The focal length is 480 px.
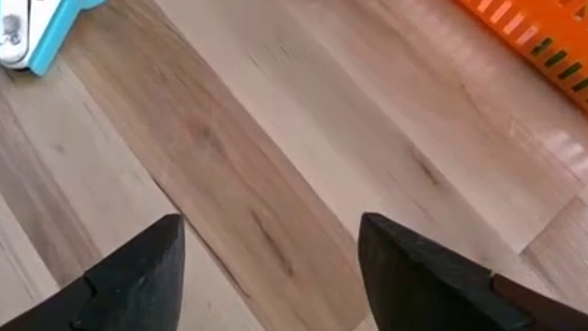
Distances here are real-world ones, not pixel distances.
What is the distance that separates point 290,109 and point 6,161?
10.4cm

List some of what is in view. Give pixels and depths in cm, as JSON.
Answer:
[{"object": "blue staple remover", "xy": [12, 19], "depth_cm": 15.8}]

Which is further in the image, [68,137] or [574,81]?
[574,81]

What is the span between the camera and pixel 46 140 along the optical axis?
0.159m

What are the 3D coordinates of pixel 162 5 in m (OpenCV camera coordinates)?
(-0.054, -0.066, 0.189)

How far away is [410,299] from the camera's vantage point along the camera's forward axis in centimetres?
8.5

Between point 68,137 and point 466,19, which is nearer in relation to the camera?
point 68,137

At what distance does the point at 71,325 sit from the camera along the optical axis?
0.057 m

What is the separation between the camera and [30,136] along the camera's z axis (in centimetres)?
15.8

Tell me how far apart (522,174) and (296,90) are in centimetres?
9.3

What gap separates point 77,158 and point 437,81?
14.4 cm

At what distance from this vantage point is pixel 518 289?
0.246 ft

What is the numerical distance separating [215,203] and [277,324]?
4.4 centimetres

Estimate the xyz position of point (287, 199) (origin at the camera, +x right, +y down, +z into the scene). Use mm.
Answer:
(-3, 12, 171)

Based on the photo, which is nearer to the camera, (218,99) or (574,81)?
(218,99)

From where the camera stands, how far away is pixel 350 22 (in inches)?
8.07

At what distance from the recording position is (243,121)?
178 millimetres

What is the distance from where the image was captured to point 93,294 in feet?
0.217
